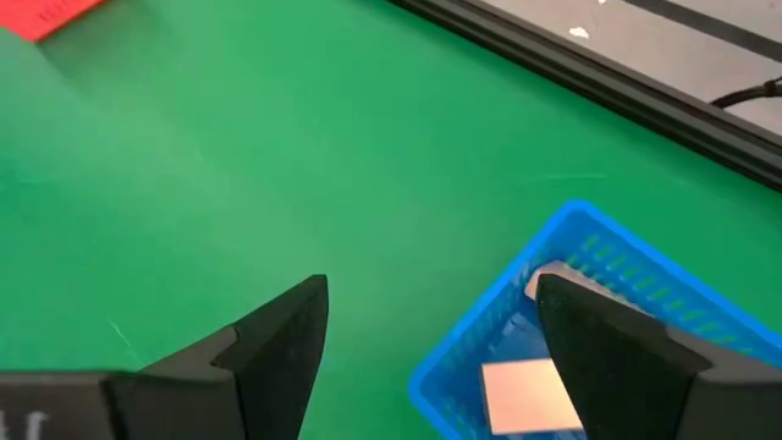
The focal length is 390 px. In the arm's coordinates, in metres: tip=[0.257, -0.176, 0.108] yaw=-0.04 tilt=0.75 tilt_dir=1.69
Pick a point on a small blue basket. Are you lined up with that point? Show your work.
Small blue basket: pixel (523, 341)
Spot straight below the gripper: (440, 331)
Offset right in the picture ≈ 0.042 m
Offset up in the picture ≈ -0.005 m
Picture right, in the arm's axes = (cos(yaw), sin(yaw)) = (cos(-0.04), sin(-0.04)) = (0.999, -0.040)
Picture up, in the arm's axes = (-sin(yaw), cos(yaw)) = (0.040, 0.999)
Move = offset right × picture right + offset up × picture up = 0.042 × (0.999, -0.040) + (-0.005) × (0.040, 0.999) = (0.042, -0.007) m
New position = tip + move = (0.257, -0.176) + (0.042, -0.007) = (0.299, -0.183) m
Length of the move = √(0.042² + (-0.007)²) = 0.043 m
Lined up (within 0.02 m)? 0.043 ≥ 0.02, so no
